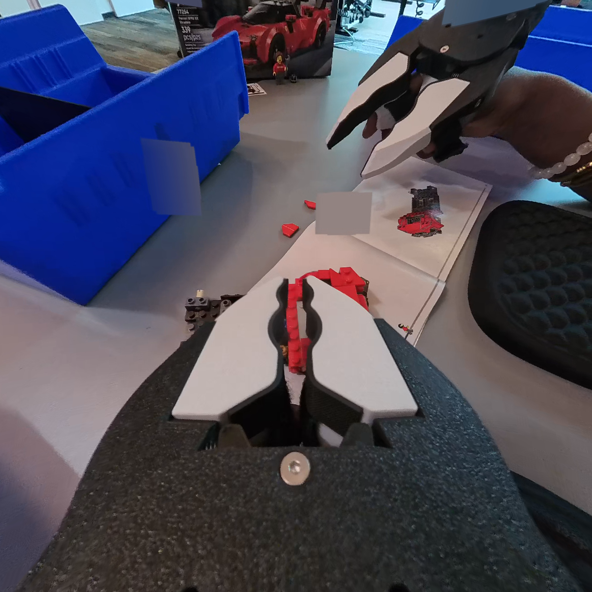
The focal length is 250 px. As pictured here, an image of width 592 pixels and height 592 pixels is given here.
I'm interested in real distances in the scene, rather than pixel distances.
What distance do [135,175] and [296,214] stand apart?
0.465ft

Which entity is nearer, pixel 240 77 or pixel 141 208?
pixel 141 208

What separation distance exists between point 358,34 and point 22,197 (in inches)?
178.41

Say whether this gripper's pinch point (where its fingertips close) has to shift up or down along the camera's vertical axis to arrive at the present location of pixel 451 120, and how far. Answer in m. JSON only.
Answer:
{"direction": "up", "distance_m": 0.123}

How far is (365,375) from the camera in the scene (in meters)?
0.073

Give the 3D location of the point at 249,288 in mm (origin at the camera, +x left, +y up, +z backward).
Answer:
(39, 7, -207)

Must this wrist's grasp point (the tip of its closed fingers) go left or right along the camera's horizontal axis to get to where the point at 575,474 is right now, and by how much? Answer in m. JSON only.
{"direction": "right", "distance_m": 0.160}

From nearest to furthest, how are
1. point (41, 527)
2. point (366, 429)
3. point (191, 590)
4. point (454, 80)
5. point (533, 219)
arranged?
1. point (191, 590)
2. point (366, 429)
3. point (41, 527)
4. point (454, 80)
5. point (533, 219)

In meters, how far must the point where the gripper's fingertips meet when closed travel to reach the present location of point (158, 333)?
0.114

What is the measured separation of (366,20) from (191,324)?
521.2cm

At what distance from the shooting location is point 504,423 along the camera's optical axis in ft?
0.509

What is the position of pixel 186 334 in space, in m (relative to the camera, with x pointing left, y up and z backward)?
(0.081, -0.028, -0.182)

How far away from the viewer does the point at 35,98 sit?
212 millimetres

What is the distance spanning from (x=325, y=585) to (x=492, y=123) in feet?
1.120

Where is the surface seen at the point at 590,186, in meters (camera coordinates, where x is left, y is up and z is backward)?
(-0.290, 0.108, -0.244)

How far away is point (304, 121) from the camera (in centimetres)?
37.7

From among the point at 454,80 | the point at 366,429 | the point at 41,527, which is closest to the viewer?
the point at 366,429

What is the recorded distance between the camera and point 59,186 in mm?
144

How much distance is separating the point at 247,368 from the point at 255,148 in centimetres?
33.8

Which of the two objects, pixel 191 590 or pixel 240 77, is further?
pixel 240 77

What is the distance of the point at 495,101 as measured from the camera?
0.221m

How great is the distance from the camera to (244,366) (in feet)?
0.252

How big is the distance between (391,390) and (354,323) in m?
0.030

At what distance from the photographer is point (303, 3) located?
39.8 cm

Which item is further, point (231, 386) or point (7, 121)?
point (7, 121)

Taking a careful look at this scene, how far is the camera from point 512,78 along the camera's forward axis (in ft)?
0.699

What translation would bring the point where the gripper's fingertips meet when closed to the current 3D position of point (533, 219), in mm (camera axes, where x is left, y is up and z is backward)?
(-223, 63, -89)
